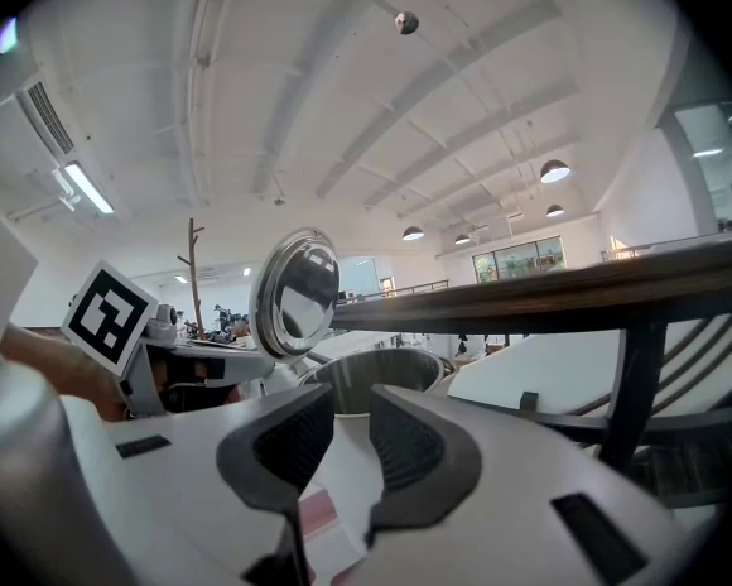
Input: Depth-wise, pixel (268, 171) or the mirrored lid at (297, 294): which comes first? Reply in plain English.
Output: The nearer one is the mirrored lid at (297, 294).
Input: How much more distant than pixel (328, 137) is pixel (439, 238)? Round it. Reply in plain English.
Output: Approximately 3.3m.
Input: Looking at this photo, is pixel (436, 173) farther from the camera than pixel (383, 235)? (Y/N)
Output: N
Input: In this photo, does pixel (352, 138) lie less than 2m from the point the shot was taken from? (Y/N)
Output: N
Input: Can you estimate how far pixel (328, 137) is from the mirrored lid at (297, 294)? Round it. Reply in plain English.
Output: That's roughly 3.8m.
